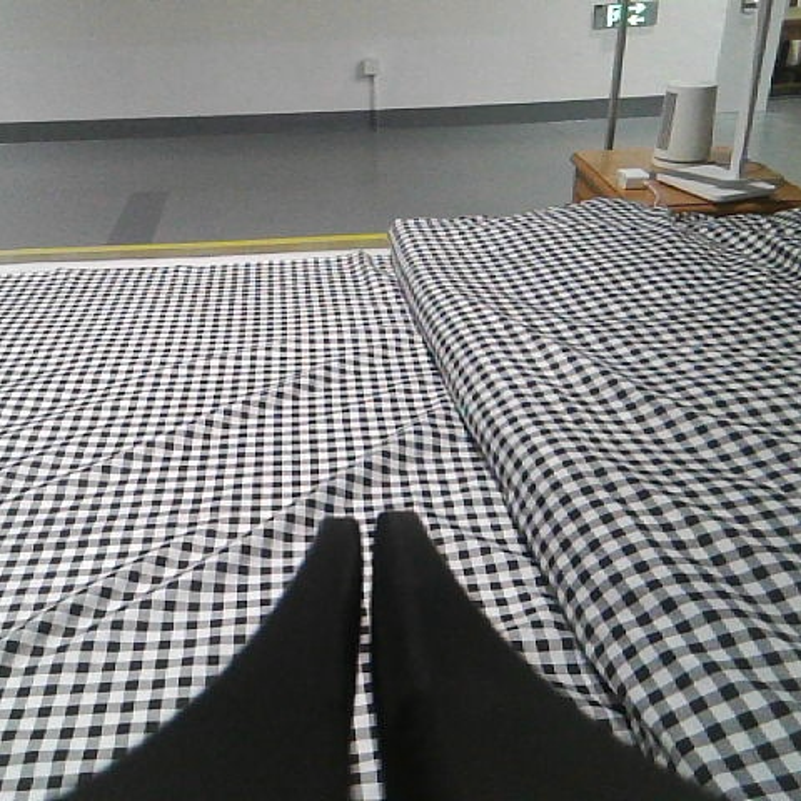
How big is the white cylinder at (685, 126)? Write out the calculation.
Real size ≈ 17.6 cm
Endpoints: (682, 162), (689, 82)
Size in pixels = √((689 − 682)² + (162 − 82)²) = 80 px
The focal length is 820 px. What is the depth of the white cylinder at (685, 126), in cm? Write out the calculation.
Depth = focal length × real size / size in pixels = 820 × 17.6 / 80 = 180.4 cm
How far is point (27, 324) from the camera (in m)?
1.273
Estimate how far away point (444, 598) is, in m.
0.091
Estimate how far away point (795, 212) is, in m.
1.517
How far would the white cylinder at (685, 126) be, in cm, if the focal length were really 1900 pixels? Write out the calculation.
Depth = focal length × real size / size in pixels = 1900 × 17.6 / 80 = 418.0 cm
